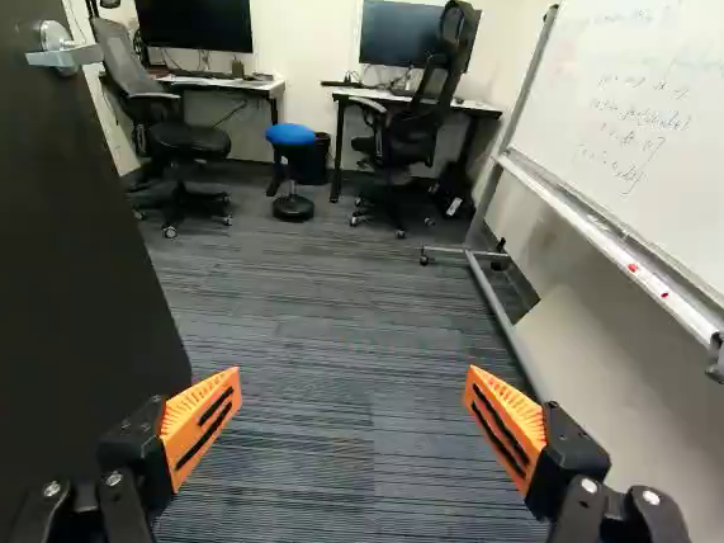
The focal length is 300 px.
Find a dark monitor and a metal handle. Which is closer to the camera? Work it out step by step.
Dark monitor: at (199, 19), depth ≈ 211.5 cm
Metal handle: at (64, 55), depth ≈ 44.8 cm
Depths: 44.8 < 211.5
Answer: metal handle
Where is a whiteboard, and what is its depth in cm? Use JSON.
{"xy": [630, 118], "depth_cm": 83.1}
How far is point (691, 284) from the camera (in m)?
0.656
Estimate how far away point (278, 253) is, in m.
1.904
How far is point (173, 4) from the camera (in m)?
2.050
